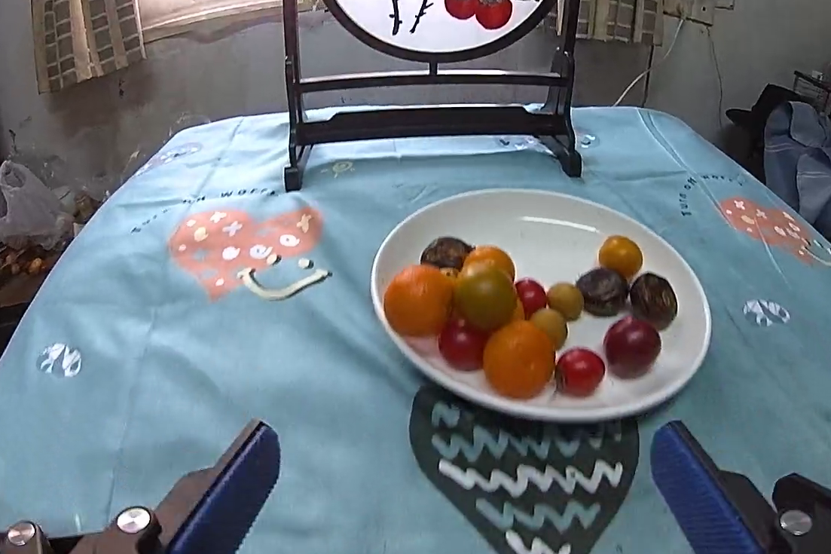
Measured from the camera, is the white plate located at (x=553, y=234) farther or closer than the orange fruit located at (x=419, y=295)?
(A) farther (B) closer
(A)
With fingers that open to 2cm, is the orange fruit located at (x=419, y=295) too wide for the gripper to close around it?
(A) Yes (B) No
(A)
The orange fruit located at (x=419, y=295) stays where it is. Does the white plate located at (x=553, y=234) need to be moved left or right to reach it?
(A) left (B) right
(A)
